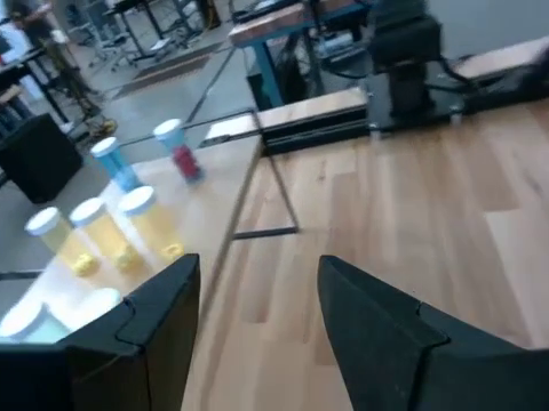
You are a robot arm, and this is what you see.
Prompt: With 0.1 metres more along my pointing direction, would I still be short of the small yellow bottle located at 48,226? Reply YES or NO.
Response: YES.

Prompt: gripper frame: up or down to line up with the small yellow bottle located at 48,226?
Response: To aim directly at the small yellow bottle located at 48,226, the end effector must shift, in its own frame, down.

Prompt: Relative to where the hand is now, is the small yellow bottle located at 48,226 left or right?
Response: To reach the small yellow bottle located at 48,226, the hand has to go left.

